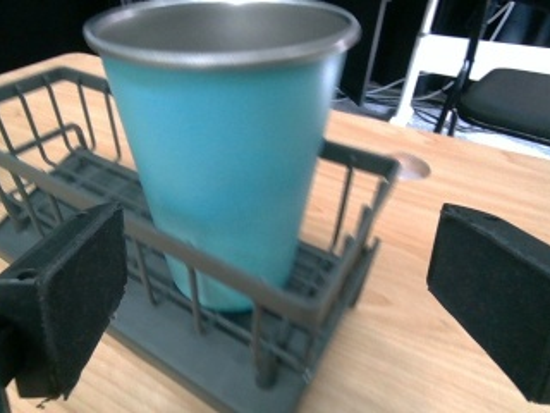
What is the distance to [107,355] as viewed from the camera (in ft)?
0.630

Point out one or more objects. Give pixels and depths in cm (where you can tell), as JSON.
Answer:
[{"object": "teal metal cup", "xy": [229, 162], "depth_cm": 11.1}, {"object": "dark wire basket", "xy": [31, 162]}]

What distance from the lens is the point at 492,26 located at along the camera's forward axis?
1668mm

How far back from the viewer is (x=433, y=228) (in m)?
0.294

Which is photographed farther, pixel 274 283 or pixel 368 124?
pixel 368 124

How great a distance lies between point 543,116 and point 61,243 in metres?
1.033

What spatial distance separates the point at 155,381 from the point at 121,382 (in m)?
0.017

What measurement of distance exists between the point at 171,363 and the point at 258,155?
0.120 meters

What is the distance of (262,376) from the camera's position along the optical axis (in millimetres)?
162

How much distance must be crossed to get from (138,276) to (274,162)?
13.0 cm

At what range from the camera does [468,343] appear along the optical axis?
0.709 feet

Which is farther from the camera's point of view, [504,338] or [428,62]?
[428,62]

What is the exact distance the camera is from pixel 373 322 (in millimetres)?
222

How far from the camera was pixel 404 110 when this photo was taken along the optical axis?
1.750 m

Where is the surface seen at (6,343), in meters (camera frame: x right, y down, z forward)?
(-0.042, 0.022, 0.055)

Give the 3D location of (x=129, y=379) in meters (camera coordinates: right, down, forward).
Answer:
(-0.074, 0.088, 0.183)

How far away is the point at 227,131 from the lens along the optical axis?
0.103m

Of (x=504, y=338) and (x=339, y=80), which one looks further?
(x=339, y=80)
